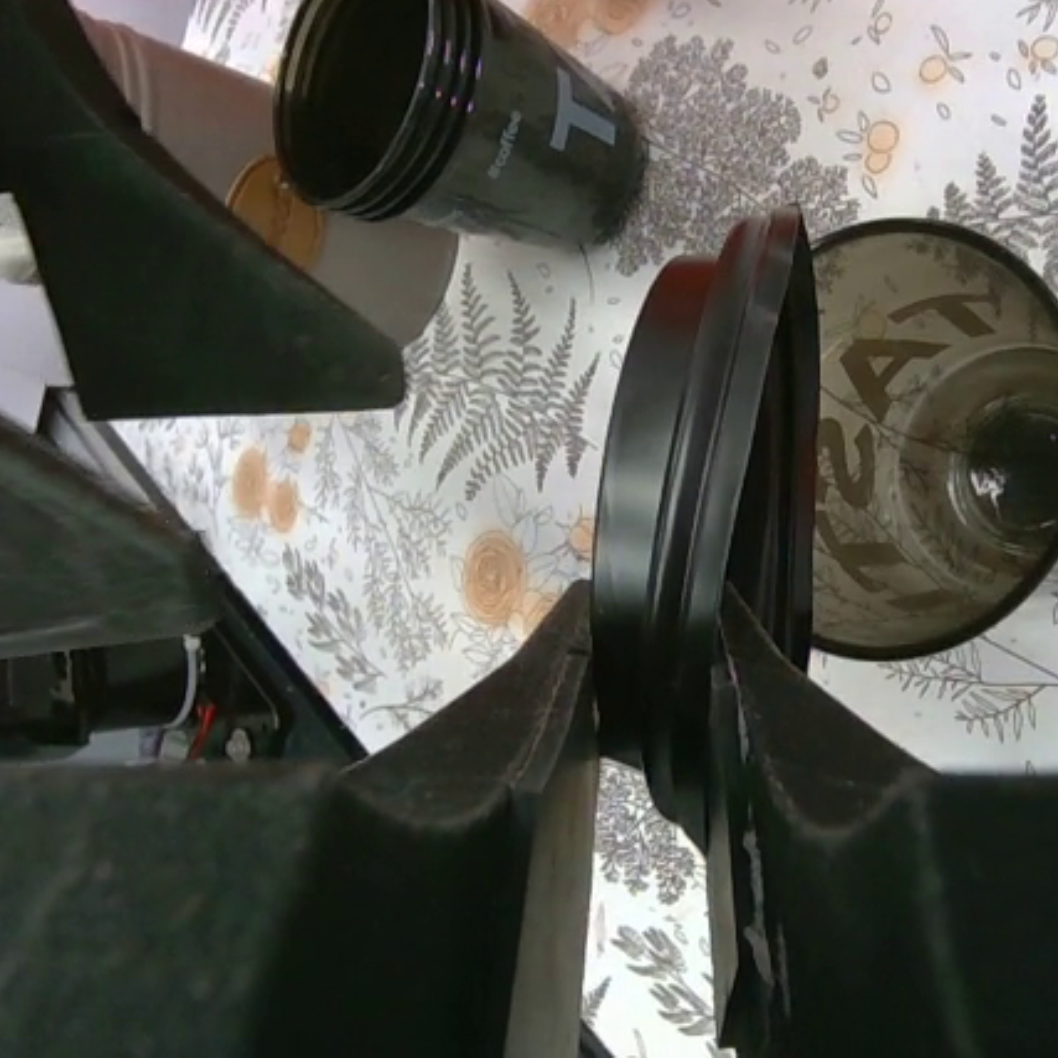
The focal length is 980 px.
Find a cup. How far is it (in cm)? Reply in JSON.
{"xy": [427, 105], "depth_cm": 28.4}
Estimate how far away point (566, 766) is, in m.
0.078
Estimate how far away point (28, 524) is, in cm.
11.5
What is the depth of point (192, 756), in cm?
55.4
